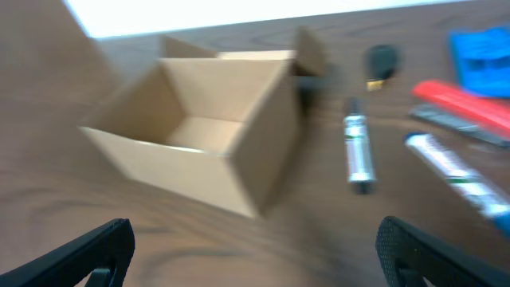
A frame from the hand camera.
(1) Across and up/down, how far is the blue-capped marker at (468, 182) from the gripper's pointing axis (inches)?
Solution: Move the gripper 7.1 inches to the right and 1.9 inches down.
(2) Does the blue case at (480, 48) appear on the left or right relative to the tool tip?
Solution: My answer: right.
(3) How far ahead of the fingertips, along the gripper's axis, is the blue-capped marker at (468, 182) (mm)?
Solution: Looks like 110 millimetres.
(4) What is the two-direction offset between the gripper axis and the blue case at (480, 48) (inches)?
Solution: The sideways and vertical offset from the gripper's axis to the blue case at (480, 48) is 10.8 inches to the right and 1.8 inches up.
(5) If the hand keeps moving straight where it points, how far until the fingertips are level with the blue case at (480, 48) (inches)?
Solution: Something like 10.2 inches.
